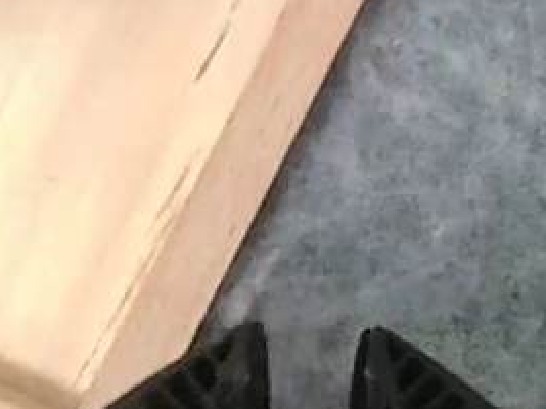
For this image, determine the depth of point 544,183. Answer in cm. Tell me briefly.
Point 544,183 is at a depth of 14.8 cm.
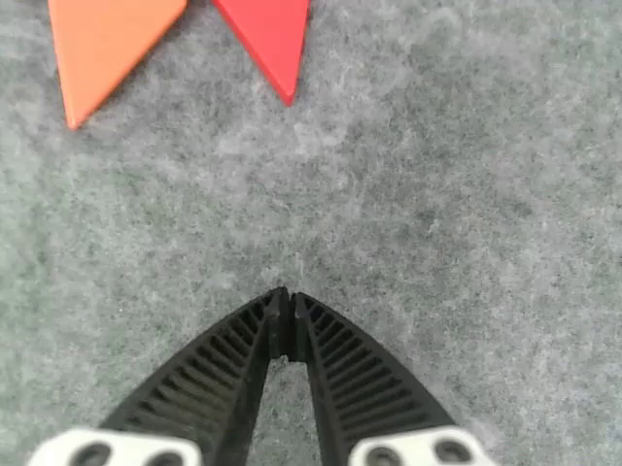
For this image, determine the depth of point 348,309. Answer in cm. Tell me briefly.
Point 348,309 is at a depth of 13.8 cm.
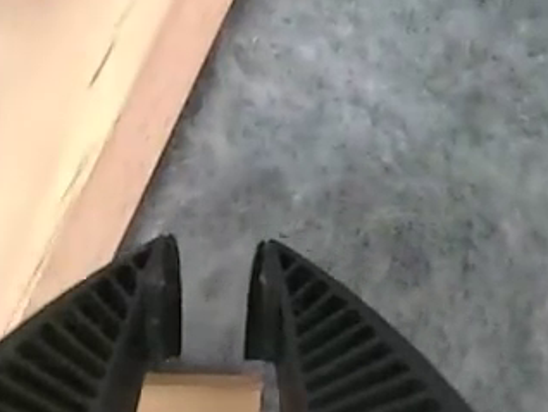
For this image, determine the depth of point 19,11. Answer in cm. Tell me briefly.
Point 19,11 is at a depth of 13.9 cm.
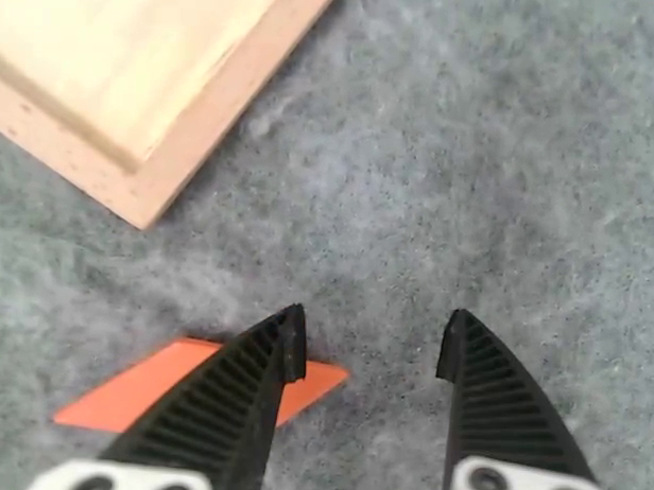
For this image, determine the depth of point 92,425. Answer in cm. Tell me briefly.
Point 92,425 is at a depth of 12.2 cm.
